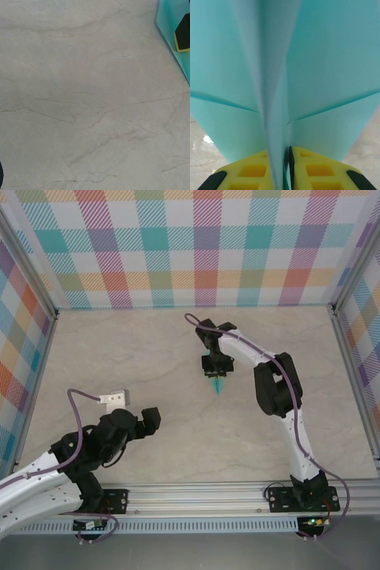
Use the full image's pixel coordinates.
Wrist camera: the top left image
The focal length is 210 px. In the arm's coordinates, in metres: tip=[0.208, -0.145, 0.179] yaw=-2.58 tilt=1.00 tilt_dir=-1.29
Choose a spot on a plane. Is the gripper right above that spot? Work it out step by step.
Plane: pixel (173, 16)
Spot straight below the gripper: (45, 185)
Error right in the image ≈ 0.200 m
Error up in the image ≈ 0.291 m
Image right, in the arm's axes = (cos(yaw), sin(yaw)) = (cos(-2.58), sin(-2.58)) = (-0.846, -0.533)
Image up, in the arm's axes = (-sin(yaw), cos(yaw)) = (0.533, -0.846)
Move = error right * image right + error up * image up = 0.200 * (-0.846, -0.533) + 0.291 * (0.533, -0.846) = (-0.014, -0.353) m
Target = tip + move = (0.208, -0.145) + (-0.014, -0.353) = (0.194, -0.498) m
Distance to move = sqrt((-0.014)^2 + (-0.353)^2) = 0.353 m
Lined up (within 0.02 m)? 0.353 >= 0.02, so no
